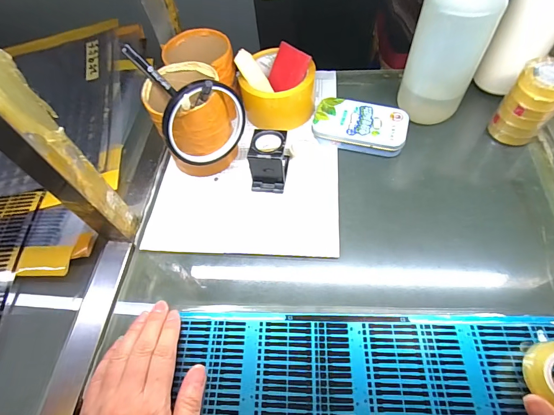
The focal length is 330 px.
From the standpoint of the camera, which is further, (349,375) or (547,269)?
(547,269)

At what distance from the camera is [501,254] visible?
0.319m

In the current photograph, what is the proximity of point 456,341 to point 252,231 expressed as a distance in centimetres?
21.3

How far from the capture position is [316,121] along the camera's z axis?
0.399 metres

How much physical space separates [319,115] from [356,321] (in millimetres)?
243

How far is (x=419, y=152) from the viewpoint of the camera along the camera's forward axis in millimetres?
392

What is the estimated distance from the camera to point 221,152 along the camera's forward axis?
14.37 inches

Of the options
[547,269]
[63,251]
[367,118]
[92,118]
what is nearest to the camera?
[547,269]

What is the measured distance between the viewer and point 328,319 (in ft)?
0.969

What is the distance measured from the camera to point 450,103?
393mm

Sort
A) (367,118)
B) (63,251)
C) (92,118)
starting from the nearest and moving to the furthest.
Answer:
(63,251)
(367,118)
(92,118)

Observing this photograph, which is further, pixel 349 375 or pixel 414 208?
pixel 414 208

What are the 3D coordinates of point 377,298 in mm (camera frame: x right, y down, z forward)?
(93, 85, 303)

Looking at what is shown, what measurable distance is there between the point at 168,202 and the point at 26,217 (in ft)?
0.531

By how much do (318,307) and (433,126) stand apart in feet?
0.908

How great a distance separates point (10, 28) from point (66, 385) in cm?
50.8

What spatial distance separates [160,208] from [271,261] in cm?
14.8

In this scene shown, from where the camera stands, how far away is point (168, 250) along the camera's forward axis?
35.3cm

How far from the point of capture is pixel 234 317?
0.303 m

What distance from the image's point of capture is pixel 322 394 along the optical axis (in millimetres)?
265

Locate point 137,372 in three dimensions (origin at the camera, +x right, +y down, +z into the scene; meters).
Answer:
(-0.110, 0.130, 0.257)

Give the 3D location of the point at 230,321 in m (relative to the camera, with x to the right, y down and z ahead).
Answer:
(-0.042, 0.106, 0.302)

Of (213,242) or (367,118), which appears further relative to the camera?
(367,118)
